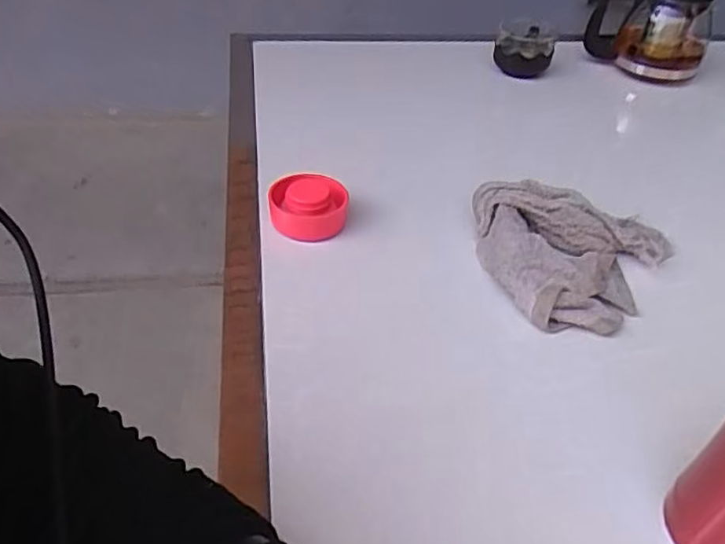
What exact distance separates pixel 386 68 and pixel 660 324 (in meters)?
0.681

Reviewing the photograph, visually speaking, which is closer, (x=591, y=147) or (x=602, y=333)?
(x=602, y=333)

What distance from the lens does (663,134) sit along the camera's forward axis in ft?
3.157

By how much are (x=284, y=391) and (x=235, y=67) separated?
2.349 feet

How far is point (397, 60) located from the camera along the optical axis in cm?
100.0

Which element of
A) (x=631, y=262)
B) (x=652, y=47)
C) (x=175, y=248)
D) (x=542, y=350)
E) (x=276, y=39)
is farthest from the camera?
(x=175, y=248)

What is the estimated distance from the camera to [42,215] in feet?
4.973

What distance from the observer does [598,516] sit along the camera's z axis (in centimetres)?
38.0

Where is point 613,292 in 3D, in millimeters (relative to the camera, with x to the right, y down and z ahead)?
(202, 16, 521)

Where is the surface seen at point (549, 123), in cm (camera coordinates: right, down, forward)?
(28.3, -22.7, 97.6)

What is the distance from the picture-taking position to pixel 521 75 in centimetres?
88.4

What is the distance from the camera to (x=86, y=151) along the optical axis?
1.679m

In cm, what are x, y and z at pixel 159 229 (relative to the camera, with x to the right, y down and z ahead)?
(-48.2, -10.2, 145.3)

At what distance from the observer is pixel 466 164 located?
114.1 centimetres

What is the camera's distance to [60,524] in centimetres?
27.5

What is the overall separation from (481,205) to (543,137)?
514mm

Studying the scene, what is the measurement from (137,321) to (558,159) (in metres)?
0.853

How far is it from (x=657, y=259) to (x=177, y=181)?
1254 mm

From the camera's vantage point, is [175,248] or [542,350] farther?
[175,248]

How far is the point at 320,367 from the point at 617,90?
68.5cm

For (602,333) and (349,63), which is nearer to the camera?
(602,333)

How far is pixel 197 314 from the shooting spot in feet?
4.088

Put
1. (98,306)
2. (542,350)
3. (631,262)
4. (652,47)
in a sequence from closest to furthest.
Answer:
(542,350), (631,262), (652,47), (98,306)
